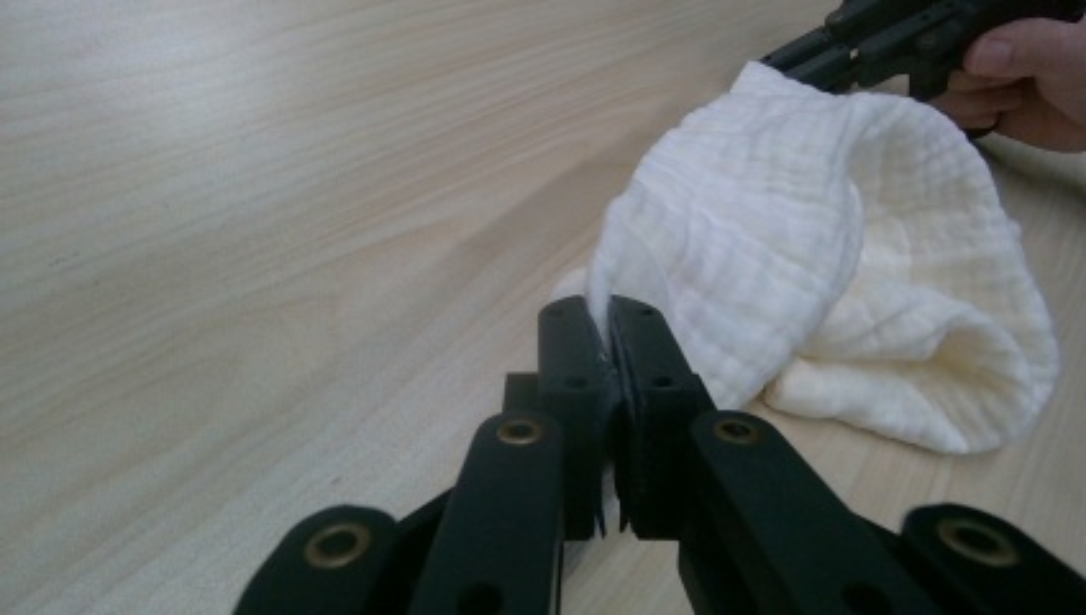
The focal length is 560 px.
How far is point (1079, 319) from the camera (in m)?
0.26
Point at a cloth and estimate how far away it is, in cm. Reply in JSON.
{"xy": [820, 242], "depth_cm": 15.7}
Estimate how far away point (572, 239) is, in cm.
19.5
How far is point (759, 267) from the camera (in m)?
0.15
